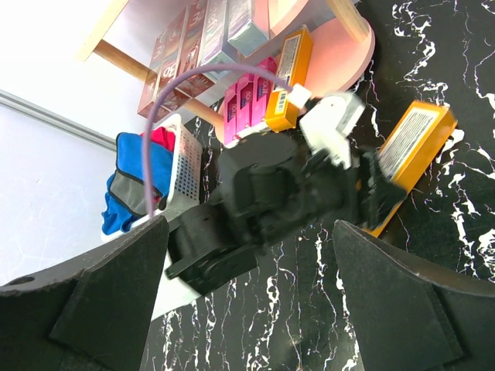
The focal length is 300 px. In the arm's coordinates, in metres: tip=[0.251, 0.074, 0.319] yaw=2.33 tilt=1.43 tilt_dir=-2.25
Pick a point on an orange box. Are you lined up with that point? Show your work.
Orange box: at (427, 124)
Where the gripper would land, going straight down: (435, 299)
Error right in the picture ≈ 0.060 m (measured parallel to the ground, though from here the point appears left of the landing spot)
Error up in the picture ≈ 0.193 m
Picture right, in the arm's axes = (cos(yaw), sin(yaw)) = (cos(2.33), sin(2.33)) = (-0.688, 0.725)
Picture up, in the arm's axes = (-sin(yaw), cos(yaw)) = (-0.725, -0.688)
Move = error right × picture right + error up × picture up = 0.060 × (-0.688, 0.725) + 0.193 × (-0.725, -0.688) = (-0.181, -0.089) m
New position = tip + move = (0.251, 0.074) + (-0.181, -0.089) = (0.070, -0.015) m
Length of the move = √((-0.181)² + (-0.089)²) = 0.202 m
Lined up (within 0.02 m)? 0.202 ≥ 0.02, so no
